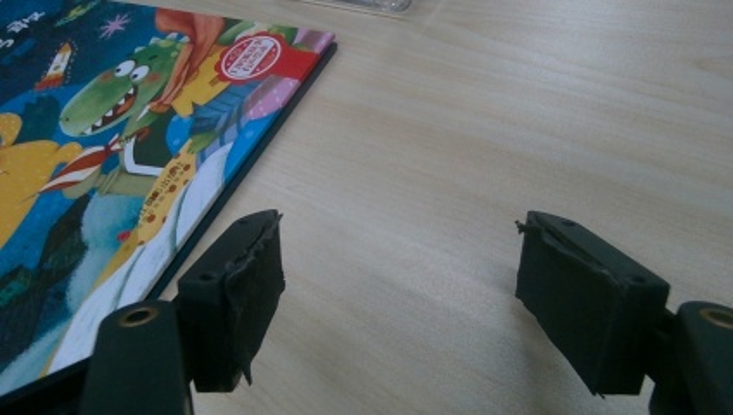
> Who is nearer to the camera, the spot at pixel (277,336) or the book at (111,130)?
The spot at pixel (277,336).
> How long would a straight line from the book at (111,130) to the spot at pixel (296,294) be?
Around 145 millimeters.
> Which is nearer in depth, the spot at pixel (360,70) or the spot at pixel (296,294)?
The spot at pixel (296,294).
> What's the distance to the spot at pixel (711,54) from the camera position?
Around 145 millimeters.
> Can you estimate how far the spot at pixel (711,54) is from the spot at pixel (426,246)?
Around 136 millimeters.
